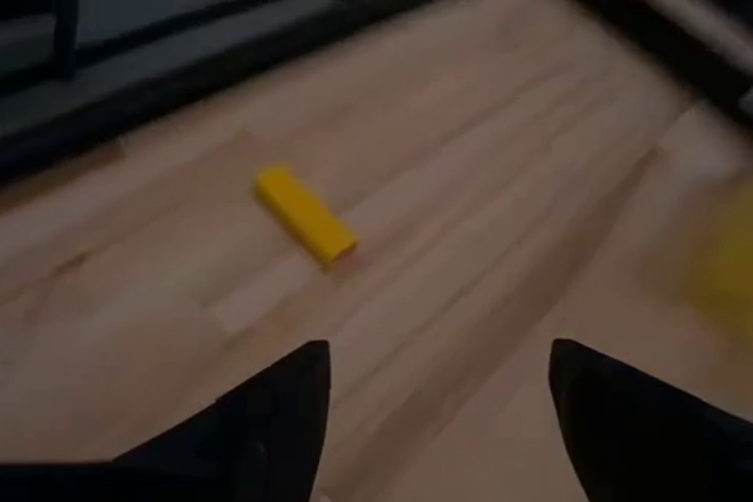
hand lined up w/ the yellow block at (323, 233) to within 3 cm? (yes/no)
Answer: no
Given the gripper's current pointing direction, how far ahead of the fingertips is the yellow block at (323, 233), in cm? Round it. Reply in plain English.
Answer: Looks like 20 cm.
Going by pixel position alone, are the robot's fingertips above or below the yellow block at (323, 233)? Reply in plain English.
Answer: The robot's fingertips appear below the yellow block at (323, 233) in the picture.
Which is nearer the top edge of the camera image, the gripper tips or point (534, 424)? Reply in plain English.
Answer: The gripper tips are closer to the top edge than point (534, 424).
